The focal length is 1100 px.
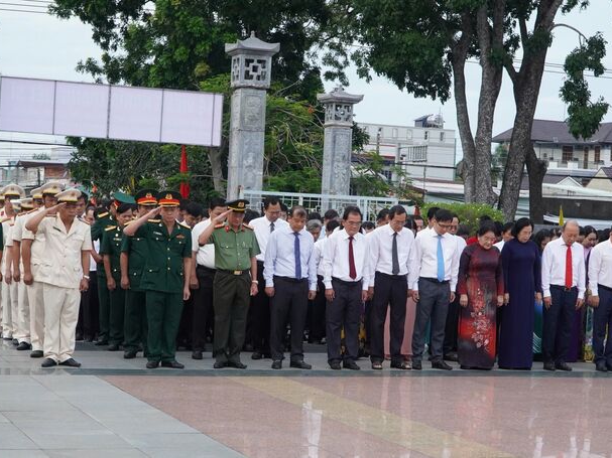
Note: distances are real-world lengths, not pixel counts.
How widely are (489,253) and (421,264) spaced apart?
2.70ft

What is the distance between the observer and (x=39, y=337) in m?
11.8

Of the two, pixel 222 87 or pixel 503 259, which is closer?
pixel 503 259

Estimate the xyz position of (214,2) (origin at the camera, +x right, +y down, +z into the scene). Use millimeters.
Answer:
(-2488, -6155, 29906)

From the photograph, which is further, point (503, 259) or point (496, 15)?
point (496, 15)

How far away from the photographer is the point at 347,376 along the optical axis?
11.6 meters

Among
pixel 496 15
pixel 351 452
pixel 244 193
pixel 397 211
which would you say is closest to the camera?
pixel 351 452

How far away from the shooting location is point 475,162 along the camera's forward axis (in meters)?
27.7

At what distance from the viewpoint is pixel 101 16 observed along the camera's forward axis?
31.4 metres

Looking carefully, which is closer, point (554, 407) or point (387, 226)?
point (554, 407)

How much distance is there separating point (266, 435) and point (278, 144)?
19.0m

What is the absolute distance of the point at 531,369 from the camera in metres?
13.1

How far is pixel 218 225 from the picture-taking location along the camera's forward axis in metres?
11.7

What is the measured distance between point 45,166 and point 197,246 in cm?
5387

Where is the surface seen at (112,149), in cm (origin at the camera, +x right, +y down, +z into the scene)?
(-572, -235, 3260)

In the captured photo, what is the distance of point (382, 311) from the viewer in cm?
1244

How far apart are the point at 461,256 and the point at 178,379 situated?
387 cm

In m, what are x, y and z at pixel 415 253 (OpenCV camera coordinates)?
(1.24, 0.27, 12.40)

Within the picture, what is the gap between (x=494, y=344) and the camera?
12808mm

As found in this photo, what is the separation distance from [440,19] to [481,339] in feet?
51.8

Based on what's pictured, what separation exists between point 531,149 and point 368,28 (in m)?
5.56

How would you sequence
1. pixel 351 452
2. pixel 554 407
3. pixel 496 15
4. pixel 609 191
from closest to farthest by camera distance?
pixel 351 452
pixel 554 407
pixel 496 15
pixel 609 191

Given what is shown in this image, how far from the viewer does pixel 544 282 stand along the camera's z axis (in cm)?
1308
